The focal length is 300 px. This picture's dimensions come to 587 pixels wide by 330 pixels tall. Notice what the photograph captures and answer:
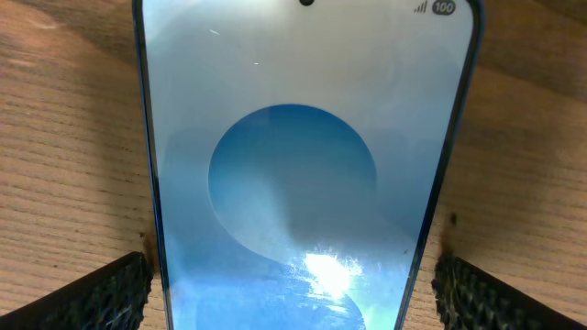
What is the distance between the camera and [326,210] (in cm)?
8.7

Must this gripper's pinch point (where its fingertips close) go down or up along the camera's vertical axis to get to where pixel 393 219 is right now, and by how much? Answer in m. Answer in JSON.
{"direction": "up", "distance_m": 0.018}

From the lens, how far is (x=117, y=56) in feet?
0.255

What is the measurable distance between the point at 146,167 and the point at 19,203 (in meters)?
0.046

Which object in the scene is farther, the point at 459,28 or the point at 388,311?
the point at 388,311

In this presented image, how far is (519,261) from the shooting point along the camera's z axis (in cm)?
9.5

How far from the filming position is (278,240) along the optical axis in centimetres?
9.1

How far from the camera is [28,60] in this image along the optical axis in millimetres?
79

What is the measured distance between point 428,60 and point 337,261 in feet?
0.205

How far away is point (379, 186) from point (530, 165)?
44 mm

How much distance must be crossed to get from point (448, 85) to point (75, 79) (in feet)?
0.324

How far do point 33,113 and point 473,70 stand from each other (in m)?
0.121

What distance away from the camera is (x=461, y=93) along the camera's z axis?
0.254 ft

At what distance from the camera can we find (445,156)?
0.273 ft

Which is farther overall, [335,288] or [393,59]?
[335,288]

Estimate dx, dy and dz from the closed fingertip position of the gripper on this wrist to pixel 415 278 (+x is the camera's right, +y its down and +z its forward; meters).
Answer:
(0.040, 0.003, 0.002)

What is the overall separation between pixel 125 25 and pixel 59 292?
0.215 feet

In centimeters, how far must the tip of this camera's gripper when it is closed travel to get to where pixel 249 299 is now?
1.8

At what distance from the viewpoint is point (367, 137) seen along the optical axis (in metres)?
0.079

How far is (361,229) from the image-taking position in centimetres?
8.9

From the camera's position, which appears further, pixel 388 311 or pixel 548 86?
pixel 388 311

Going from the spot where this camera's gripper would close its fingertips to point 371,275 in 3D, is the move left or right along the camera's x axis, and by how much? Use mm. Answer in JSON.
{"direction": "right", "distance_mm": 25}

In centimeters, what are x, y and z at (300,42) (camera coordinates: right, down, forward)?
(0.1, -2.9, 7.1)

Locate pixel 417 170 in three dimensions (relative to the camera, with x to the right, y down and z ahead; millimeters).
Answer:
(34, 1, 83)

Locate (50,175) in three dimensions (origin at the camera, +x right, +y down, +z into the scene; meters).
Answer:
(-0.075, 0.003, 0.090)
